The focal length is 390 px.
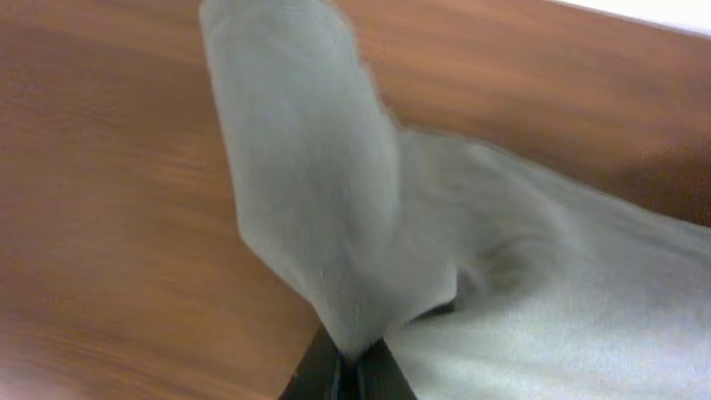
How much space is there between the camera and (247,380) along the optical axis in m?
0.273

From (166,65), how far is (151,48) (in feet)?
0.069

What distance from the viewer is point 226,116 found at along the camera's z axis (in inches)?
12.15

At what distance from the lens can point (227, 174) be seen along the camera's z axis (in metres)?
0.301

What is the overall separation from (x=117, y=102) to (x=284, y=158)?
0.478 ft

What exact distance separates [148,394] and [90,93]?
0.783 ft

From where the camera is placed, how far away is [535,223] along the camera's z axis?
32.1 centimetres

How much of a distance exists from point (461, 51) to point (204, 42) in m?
0.217

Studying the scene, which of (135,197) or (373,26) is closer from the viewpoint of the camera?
(135,197)

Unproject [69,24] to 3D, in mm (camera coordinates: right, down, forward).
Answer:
(-242, -149, 319)

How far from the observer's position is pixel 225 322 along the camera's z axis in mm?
280

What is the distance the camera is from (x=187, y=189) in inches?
11.72

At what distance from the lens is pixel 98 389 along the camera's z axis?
267 millimetres

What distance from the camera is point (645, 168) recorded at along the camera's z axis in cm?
31.9

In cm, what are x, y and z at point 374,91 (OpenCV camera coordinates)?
(1.6, -9.0, 32.0)

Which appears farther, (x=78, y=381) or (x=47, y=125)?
(x=47, y=125)

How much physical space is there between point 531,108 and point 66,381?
1.346 ft

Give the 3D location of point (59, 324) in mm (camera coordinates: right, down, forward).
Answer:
(-215, 90, 274)

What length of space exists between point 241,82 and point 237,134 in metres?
0.044

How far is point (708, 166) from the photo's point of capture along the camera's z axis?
1.058ft
